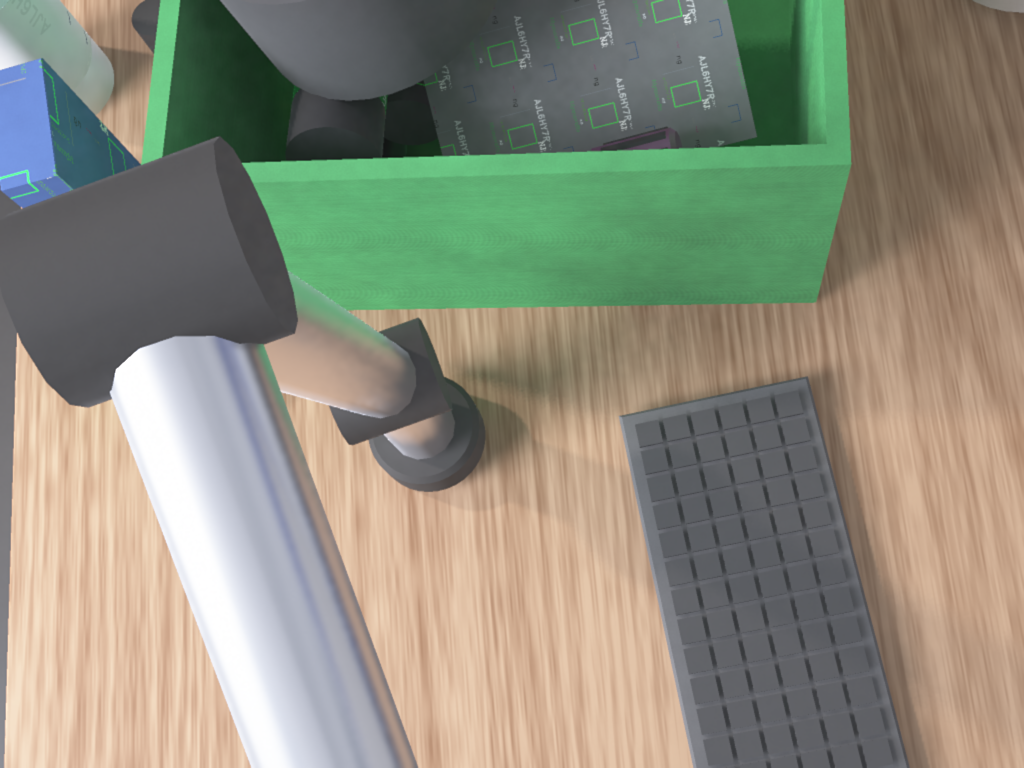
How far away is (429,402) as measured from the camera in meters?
0.76

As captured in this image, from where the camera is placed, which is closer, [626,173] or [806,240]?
[626,173]

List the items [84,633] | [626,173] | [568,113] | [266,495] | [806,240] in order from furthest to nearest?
[84,633] > [568,113] > [806,240] > [626,173] > [266,495]

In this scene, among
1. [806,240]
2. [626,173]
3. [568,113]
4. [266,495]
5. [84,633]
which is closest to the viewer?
[266,495]

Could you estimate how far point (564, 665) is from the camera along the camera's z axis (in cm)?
86.4

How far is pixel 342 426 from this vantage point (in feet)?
2.49

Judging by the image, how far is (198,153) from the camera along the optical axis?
0.35 meters

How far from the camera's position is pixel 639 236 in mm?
804

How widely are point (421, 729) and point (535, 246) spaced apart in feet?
1.07

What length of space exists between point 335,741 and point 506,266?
1.735 ft

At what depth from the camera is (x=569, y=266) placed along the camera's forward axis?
0.86 m

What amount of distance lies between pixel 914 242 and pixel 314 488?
2.114ft

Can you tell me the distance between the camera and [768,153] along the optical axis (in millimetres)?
708

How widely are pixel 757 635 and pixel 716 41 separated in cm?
38.0

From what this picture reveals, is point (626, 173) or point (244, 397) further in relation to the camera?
point (626, 173)

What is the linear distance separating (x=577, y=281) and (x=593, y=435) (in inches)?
4.23

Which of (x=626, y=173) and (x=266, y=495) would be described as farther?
(x=626, y=173)

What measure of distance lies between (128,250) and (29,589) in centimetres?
65.9

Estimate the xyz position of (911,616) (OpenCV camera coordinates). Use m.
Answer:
(0.257, 0.149, 0.843)

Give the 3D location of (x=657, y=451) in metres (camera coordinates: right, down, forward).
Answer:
(0.097, 0.045, 0.878)

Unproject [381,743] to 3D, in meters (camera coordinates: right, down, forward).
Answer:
(-0.037, 0.102, 0.372)

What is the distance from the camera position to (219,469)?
0.36 m

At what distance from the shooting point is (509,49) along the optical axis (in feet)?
2.81
